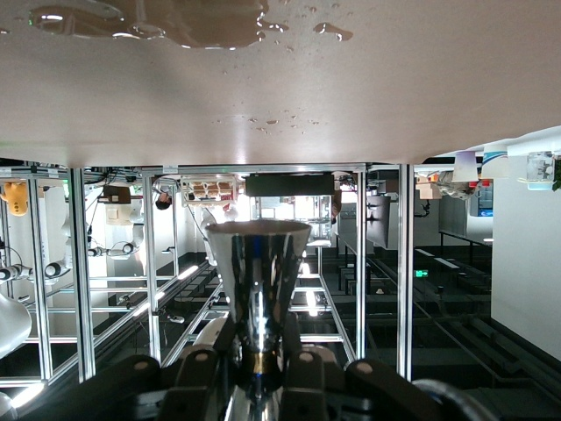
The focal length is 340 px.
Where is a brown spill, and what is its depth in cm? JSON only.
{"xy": [211, 24], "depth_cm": 19.5}
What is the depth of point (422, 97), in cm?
36.4
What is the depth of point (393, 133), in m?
0.602
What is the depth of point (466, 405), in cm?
9.2
